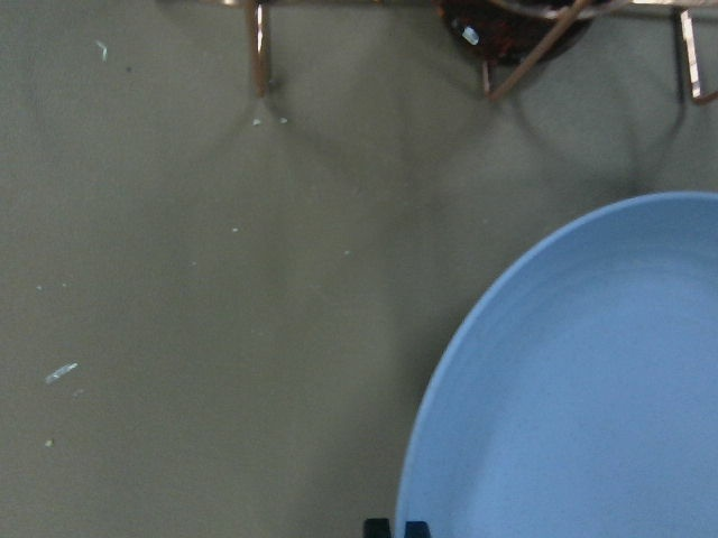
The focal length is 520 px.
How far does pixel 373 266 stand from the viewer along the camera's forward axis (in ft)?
0.640

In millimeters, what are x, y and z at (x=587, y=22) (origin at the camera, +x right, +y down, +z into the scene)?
(81, -89, 186)

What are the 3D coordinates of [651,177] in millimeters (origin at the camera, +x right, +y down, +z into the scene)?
(120, -39, 214)

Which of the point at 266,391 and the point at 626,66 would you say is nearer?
the point at 266,391

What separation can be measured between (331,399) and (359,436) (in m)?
0.017

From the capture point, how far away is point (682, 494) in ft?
0.645

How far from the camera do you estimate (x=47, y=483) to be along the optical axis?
0.572 feet

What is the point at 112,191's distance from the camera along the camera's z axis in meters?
0.187

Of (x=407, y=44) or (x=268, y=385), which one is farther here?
(x=407, y=44)

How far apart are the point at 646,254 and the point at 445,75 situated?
0.339ft

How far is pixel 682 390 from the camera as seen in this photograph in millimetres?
201

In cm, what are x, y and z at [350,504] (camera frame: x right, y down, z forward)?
(-0.3, 8.3, 18.5)

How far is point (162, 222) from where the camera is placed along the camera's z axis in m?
0.188

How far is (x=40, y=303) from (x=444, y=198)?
0.491 feet

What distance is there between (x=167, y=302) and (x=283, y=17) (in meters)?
0.117

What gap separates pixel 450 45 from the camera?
20.9 cm

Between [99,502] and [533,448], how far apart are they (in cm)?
15.2

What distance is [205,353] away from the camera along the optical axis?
18.5 centimetres

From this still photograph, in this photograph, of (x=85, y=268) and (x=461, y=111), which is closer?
(x=85, y=268)

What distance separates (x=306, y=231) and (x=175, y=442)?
0.286 feet

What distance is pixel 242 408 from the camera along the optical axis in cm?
18.5
